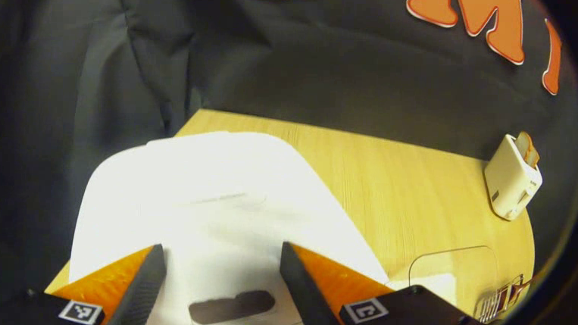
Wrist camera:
Looking at this photo, what's the depth of pixel [39, 70]? Report lengths in centimeters. Just the number. 30.0
What's the as-the-crow-flies distance from the pale wooden worktop seen at [402, 189] to pixel [54, 163]? Report lengths in centimeters. Just the number. 90.0
Depth ordering question: pixel [191, 64] in front of the pale wooden worktop seen at [402, 189] relative to the camera? Write 1 for yes and 0 for no. 0
What's the depth of pixel [235, 4] in this frame? Report lengths in centimeters. Just the number. 44.1
Distance of pixel [107, 301] from the lens? Report lengths in centimeters. Just the number. 6.8
How much distance separates the camera from pixel [54, 163]? Report lengths in centimeters. Just the number. 42.3
quick q: pixel [336, 122] under 30 cm from the cam? Write 1 for yes and 0 for no. 0
How far is pixel [39, 70] to pixel [23, 179]? Report lengths in centimeters. Just the number. 32.7
